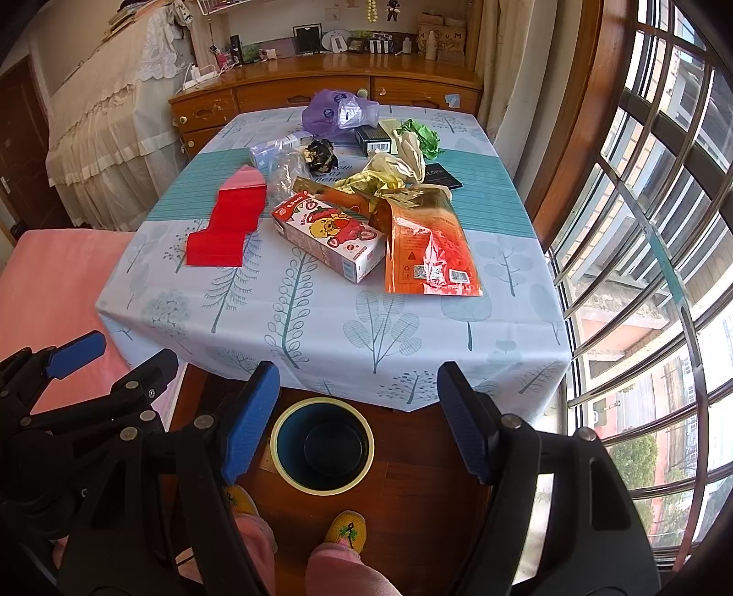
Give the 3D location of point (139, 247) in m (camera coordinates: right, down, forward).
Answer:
(-0.380, -0.071, 0.375)

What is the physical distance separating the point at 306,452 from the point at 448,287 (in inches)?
29.41

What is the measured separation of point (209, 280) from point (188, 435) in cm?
30.0

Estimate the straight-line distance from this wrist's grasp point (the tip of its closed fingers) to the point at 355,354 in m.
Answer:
0.14

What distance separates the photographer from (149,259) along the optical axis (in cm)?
35.7

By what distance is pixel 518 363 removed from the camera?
264mm

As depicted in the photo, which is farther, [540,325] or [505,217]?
[505,217]

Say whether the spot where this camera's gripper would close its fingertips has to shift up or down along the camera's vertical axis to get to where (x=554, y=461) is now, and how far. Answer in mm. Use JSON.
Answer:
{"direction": "down", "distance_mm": 18}

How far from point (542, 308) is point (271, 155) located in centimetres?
49.5

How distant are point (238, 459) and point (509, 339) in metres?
0.28

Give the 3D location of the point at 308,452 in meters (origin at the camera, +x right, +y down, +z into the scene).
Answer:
(-0.159, 0.511, 0.767)

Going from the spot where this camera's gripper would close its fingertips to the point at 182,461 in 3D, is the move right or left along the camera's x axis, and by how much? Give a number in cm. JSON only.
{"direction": "left", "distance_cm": 5.0}

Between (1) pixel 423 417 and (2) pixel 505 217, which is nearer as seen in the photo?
(2) pixel 505 217

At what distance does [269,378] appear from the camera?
0.11m

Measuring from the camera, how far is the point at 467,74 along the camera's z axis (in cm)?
70.7

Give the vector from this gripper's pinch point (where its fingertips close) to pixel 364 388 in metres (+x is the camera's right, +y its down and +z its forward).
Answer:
(0.006, 0.092, 0.218)

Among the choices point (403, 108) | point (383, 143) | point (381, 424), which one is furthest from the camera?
point (381, 424)

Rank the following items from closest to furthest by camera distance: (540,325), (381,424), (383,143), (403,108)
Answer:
1. (540,325)
2. (383,143)
3. (403,108)
4. (381,424)

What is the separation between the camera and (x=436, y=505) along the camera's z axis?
2.196ft

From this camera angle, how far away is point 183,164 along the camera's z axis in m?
1.13

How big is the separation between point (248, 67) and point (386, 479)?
5.714 feet

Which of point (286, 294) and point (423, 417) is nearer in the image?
point (286, 294)

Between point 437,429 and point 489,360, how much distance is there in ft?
2.28

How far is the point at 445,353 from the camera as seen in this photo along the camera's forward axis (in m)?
0.27

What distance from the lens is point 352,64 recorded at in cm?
74.3

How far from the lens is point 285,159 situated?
37.7 centimetres

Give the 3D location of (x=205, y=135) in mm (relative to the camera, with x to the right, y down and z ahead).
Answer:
(-658, -658, 948)
